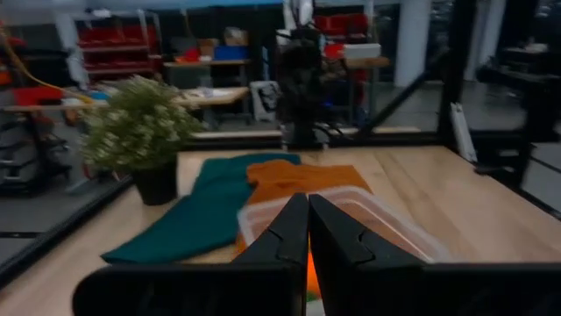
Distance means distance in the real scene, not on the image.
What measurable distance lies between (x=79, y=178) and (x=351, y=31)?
12.128 feet

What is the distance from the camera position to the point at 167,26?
176.31 inches

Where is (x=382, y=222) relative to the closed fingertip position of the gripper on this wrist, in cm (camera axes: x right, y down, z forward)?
(10.6, 5.2, 21.9)

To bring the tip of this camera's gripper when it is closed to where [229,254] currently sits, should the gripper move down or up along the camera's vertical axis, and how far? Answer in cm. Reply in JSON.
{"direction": "down", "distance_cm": 10.3}

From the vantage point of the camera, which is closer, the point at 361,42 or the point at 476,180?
the point at 476,180

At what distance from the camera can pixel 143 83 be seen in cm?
43.6

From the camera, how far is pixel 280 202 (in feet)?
1.175

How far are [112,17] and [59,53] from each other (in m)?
1.705

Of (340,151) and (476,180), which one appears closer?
(476,180)

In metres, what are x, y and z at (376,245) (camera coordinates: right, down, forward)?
(0.022, 0.020, 0.066)

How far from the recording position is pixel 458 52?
641mm

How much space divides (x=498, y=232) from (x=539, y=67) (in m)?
0.606

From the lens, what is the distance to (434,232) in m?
0.393

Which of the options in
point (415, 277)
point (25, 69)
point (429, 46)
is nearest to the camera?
point (415, 277)

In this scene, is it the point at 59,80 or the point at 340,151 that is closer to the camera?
the point at 340,151

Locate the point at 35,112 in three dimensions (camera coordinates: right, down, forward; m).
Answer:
(-2.389, -0.464, 2.713)

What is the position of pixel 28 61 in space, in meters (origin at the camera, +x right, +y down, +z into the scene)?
(-2.449, -0.961, 2.708)

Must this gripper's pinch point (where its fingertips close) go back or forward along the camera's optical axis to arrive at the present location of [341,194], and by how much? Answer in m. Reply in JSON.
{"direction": "forward", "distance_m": 0.261}

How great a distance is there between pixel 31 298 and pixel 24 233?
2532 millimetres

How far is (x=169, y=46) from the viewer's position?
4574mm

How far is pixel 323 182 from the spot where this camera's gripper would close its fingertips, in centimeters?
42.0

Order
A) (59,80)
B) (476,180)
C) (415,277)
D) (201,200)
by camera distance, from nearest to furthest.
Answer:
(415,277), (201,200), (476,180), (59,80)

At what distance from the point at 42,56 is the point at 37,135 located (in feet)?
2.642

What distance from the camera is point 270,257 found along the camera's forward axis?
0.061m

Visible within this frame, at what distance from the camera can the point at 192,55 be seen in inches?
182.63

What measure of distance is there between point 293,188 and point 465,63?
50.7cm

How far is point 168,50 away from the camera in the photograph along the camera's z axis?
4590 mm
